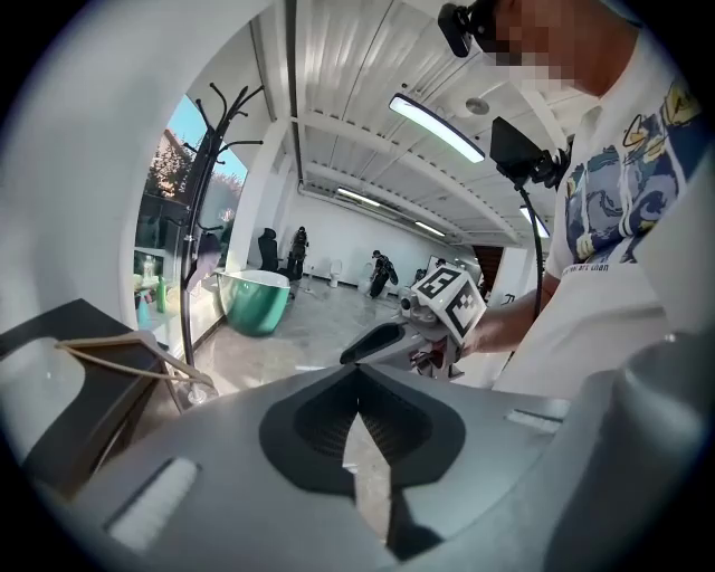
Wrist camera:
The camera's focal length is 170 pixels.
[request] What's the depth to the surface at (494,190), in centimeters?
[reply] 217.7 centimeters.
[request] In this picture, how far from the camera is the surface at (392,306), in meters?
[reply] 4.487 meters.
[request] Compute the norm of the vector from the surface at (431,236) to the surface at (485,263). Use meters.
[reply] 1.975 meters.
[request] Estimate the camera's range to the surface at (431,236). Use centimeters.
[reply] 517.5 centimeters.
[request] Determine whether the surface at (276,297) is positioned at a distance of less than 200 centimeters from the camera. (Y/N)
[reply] Y.
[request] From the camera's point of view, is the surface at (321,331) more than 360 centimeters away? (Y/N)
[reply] N.
